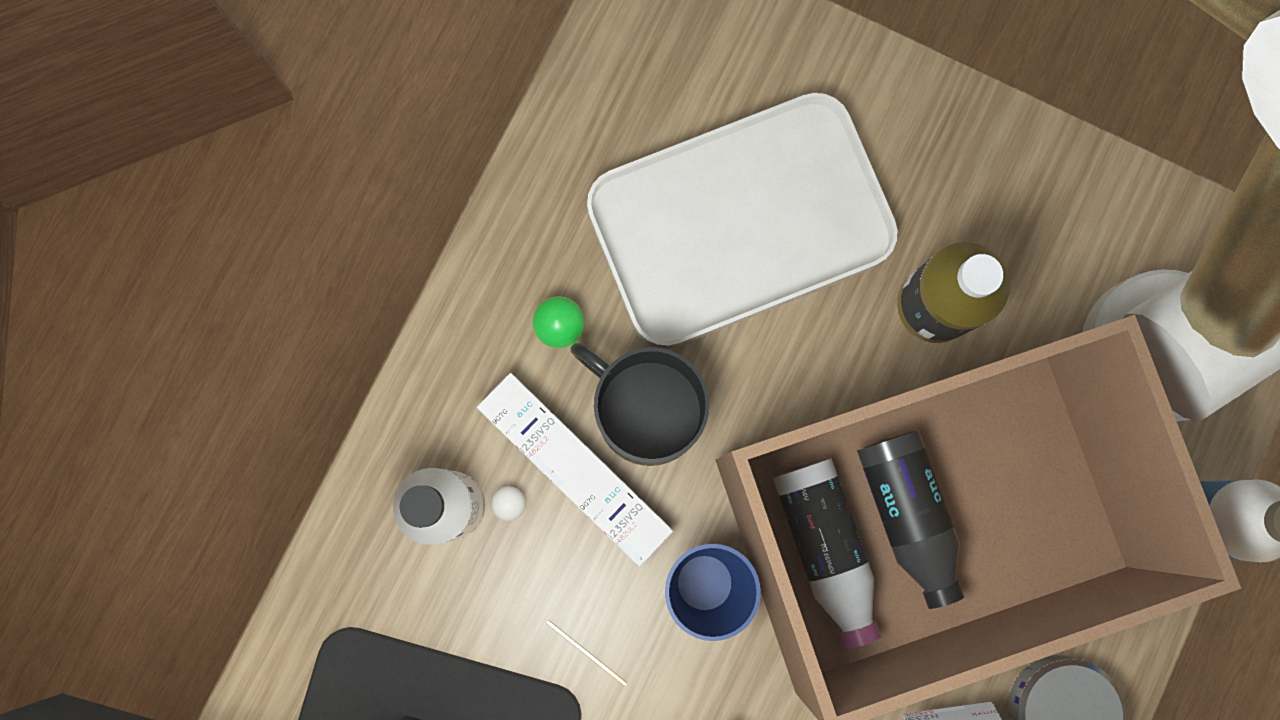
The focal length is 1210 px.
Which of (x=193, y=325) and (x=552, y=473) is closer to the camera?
(x=552, y=473)

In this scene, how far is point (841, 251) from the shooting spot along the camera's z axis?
3.351ft

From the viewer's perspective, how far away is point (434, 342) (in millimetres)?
1014

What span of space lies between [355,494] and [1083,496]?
603 millimetres

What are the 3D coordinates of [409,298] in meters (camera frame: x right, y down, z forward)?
(-0.323, -0.086, 1.690)

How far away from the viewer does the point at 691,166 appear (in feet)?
3.376

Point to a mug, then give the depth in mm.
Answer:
(647,403), 1005 mm

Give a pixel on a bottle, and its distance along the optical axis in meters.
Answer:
(914,515), 0.945 meters

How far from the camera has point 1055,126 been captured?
103.8cm

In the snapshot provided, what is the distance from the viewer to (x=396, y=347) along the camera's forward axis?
101.3 centimetres

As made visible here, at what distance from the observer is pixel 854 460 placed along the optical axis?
100.1 cm

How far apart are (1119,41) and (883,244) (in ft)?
3.074

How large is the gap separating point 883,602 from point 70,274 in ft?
4.138

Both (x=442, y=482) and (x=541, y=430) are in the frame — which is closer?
(x=442, y=482)

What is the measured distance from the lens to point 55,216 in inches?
66.94

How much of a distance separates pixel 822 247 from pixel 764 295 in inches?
2.54

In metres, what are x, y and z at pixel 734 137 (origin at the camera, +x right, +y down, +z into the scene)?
(0.081, -0.190, 1.032)

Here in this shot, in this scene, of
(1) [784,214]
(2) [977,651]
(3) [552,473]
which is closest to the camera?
(2) [977,651]

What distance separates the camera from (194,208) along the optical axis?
170.3 centimetres
